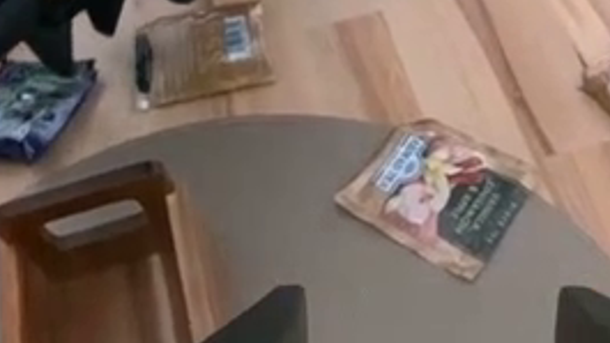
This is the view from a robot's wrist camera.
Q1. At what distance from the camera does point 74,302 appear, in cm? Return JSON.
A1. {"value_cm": 34}

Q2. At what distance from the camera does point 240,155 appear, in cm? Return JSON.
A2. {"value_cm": 38}

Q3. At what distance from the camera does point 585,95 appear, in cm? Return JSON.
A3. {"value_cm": 37}

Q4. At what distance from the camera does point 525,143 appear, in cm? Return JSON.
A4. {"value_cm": 36}

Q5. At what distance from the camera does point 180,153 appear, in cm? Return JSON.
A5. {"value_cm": 39}

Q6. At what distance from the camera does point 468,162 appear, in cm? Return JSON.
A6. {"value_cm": 35}

